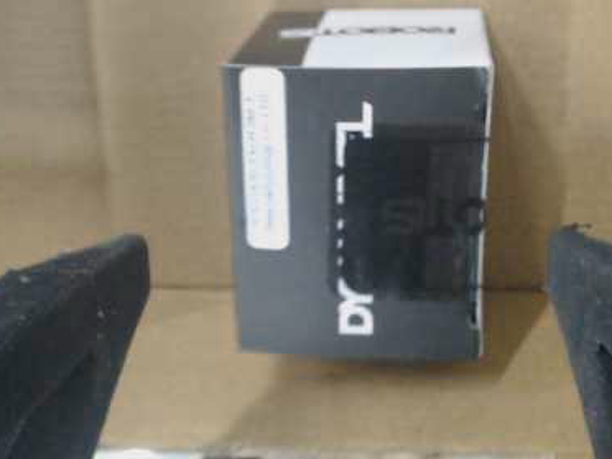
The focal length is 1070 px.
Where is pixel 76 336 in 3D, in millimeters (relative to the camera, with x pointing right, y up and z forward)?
(-28, -13, 129)

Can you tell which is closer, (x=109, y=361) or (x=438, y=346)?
(x=109, y=361)

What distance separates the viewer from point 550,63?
236 millimetres

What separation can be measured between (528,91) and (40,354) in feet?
0.501

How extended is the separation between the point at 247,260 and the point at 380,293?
2.6 centimetres

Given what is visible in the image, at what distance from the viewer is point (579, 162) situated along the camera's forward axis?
24.3cm

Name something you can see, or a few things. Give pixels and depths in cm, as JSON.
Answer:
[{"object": "box", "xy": [362, 183], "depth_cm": 19.3}]

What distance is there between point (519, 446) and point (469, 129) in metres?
0.061

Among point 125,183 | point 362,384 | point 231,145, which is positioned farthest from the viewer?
point 125,183

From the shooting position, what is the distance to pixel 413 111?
188 millimetres

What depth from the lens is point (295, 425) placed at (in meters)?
0.210

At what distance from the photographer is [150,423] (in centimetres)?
21.3

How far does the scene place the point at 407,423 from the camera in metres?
0.209

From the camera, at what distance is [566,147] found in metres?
0.242

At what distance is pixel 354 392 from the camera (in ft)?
0.724

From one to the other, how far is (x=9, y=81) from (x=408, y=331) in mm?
116

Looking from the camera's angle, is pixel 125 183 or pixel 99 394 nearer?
pixel 99 394

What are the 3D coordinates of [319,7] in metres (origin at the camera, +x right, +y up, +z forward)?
(0.003, 0.049, 0.238)
